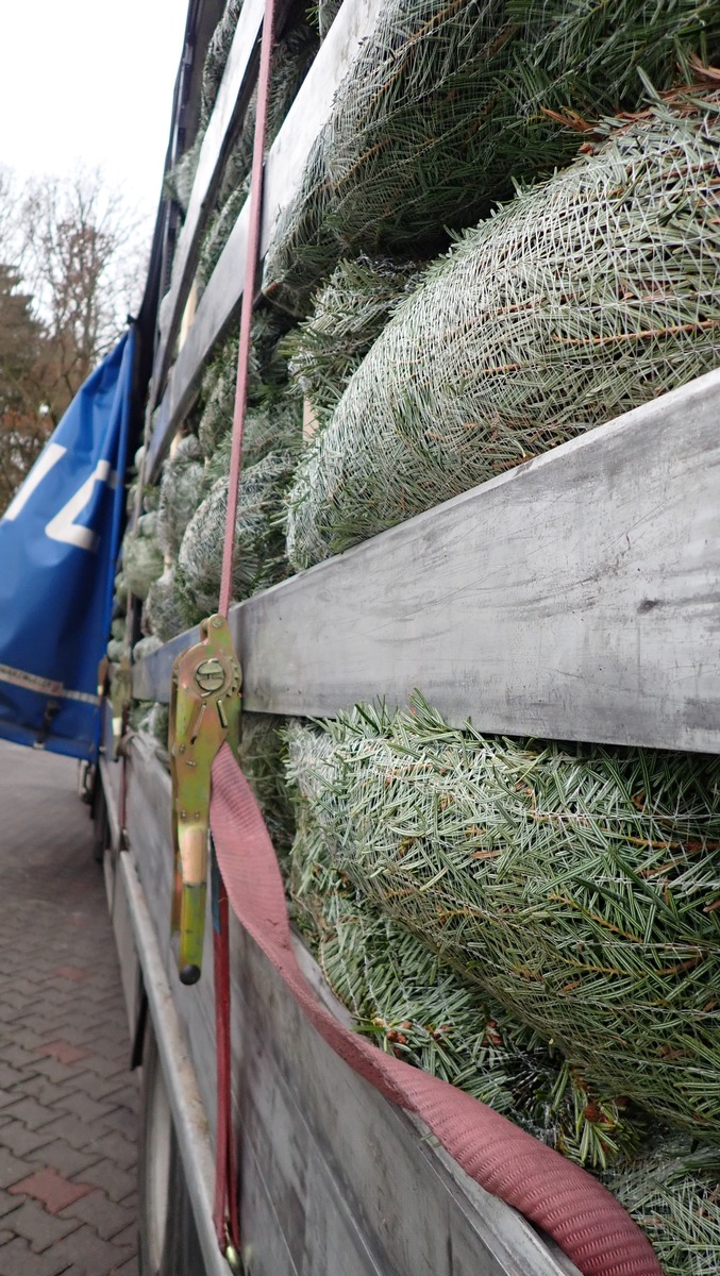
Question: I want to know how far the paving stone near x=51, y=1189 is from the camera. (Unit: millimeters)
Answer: 3005 mm, roughly.

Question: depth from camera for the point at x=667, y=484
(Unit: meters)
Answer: 1.203 m from the camera.

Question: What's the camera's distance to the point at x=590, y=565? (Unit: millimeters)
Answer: Maybe 1262 mm.

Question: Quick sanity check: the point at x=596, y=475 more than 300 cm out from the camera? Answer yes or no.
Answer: no

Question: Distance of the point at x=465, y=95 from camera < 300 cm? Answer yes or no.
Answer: yes

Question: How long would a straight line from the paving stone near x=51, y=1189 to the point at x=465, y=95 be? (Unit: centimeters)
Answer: Somewhere around 263.4 cm.

